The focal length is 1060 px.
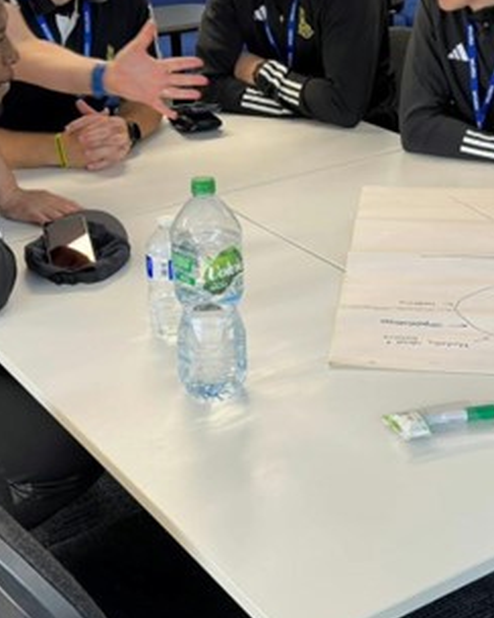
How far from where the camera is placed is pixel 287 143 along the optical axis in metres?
2.63

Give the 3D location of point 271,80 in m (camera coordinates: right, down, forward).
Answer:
(0.07, -0.61, 2.84)

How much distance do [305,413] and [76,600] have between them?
1.48 feet

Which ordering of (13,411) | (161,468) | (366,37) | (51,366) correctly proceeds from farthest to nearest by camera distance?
(366,37) → (13,411) → (51,366) → (161,468)

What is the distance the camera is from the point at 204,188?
5.61 ft

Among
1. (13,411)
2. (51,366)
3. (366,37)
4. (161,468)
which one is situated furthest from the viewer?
(366,37)

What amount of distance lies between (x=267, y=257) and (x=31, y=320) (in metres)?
0.45

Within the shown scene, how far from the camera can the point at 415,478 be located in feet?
4.27

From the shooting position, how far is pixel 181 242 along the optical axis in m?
1.92

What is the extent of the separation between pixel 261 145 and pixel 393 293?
97 cm

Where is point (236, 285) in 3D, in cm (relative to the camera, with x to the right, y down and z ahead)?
(-1, -4, 171)

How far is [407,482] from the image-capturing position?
130 cm

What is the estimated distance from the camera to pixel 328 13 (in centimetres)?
281

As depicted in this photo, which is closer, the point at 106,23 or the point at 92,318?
the point at 92,318

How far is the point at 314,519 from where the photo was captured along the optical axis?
124 cm

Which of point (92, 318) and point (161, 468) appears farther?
point (92, 318)

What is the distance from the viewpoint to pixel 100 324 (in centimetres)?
174

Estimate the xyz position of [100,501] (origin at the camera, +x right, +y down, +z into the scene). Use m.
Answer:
(-0.35, 0.46, 2.58)

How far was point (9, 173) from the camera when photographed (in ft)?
7.29

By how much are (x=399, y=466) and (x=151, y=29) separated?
5.11 feet

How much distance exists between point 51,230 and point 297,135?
0.89 metres

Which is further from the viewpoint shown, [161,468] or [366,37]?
[366,37]

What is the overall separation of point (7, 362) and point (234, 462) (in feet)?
1.54
